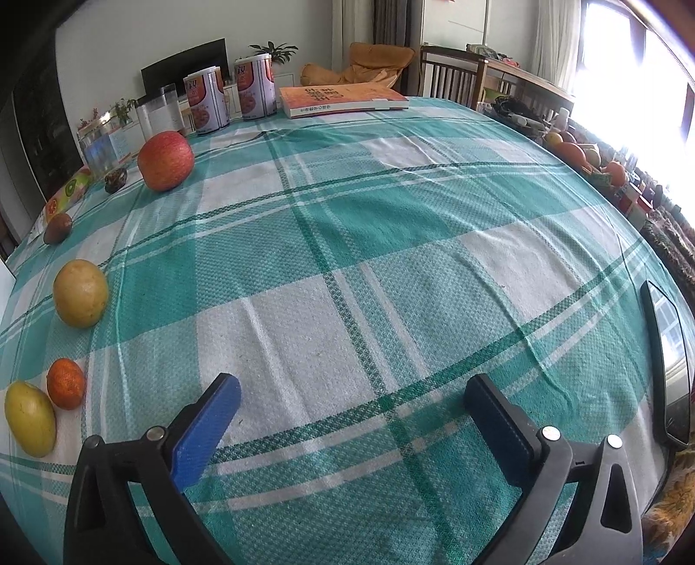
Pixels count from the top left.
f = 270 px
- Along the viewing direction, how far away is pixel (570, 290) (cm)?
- 14.3 centimeters.
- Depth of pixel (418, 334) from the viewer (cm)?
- 12.7 centimeters.
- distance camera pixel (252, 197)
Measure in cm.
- 19.9 centimeters.
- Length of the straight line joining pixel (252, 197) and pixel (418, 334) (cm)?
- 16.9 centimeters.
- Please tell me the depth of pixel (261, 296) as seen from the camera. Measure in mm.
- 141 millimeters.
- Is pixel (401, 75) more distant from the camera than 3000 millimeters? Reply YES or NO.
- NO.
